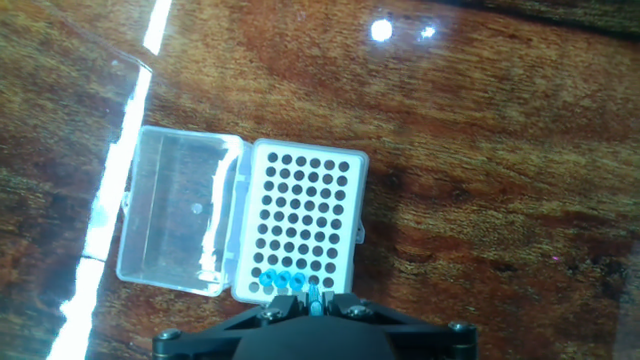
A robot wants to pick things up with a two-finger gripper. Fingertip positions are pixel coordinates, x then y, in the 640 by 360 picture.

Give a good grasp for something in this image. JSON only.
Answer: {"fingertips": [[112, 244], [157, 229]]}

